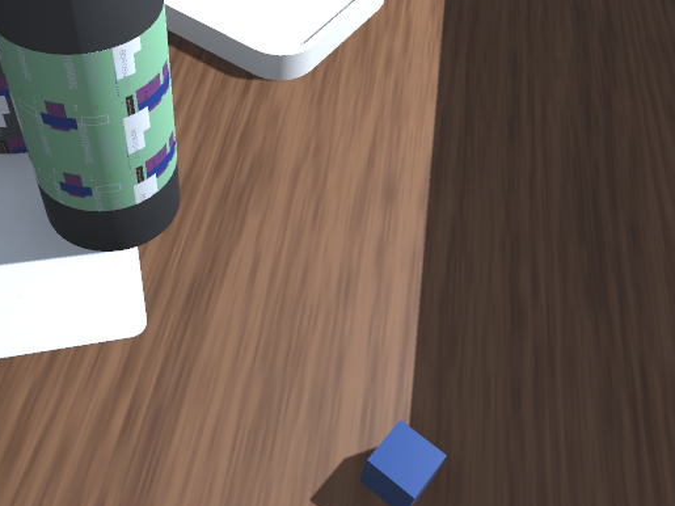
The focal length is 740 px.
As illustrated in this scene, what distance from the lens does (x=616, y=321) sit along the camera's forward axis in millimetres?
478

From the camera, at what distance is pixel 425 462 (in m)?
0.378

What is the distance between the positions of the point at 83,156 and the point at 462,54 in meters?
0.352

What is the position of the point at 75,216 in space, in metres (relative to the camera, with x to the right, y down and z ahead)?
(-0.158, -0.022, 0.440)

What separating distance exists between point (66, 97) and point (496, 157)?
317 millimetres

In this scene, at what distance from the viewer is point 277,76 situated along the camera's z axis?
1.899 feet

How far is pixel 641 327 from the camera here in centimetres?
47.8

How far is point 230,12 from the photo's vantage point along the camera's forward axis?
2.044 feet

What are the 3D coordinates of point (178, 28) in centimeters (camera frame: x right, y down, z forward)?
(-12.9, -18.3, 59.6)

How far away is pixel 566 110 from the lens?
596 mm

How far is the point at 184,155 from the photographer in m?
0.523

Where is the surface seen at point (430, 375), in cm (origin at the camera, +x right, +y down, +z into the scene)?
(5.4, 7.1, 44.0)

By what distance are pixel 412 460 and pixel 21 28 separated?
279 mm

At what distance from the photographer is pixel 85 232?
0.451 m

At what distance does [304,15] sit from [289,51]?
0.082 metres

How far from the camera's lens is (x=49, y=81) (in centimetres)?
35.5
